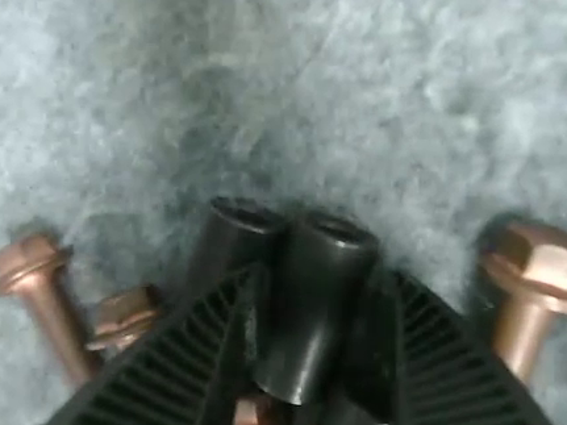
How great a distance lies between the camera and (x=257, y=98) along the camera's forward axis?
12.5cm

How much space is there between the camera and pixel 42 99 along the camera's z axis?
0.15 meters

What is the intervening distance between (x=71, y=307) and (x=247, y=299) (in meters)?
0.06

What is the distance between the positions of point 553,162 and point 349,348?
50mm

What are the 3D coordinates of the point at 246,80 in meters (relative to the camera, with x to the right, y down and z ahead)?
(-0.008, -0.028, 0.125)

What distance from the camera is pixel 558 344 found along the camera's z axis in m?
0.11

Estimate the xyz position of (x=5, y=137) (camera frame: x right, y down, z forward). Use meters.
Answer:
(-0.071, -0.019, 0.155)

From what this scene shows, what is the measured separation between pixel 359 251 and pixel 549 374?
41 millimetres

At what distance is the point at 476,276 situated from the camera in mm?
110

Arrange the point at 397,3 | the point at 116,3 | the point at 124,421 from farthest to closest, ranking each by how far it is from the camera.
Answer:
the point at 116,3 > the point at 397,3 > the point at 124,421

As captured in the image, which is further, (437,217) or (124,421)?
(437,217)

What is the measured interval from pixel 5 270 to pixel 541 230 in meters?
0.12

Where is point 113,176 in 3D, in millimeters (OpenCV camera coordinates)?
(-40, -9, 143)

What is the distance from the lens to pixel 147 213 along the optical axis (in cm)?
14.0

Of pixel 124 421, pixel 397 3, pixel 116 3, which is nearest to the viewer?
pixel 124 421

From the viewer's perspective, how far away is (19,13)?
149mm

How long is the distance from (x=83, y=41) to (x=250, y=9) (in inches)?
1.75

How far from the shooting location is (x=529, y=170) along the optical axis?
10.4cm

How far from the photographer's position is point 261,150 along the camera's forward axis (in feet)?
0.41

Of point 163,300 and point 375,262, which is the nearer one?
point 375,262

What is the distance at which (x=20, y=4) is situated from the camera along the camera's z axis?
14.8 centimetres

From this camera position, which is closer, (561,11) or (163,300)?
(561,11)
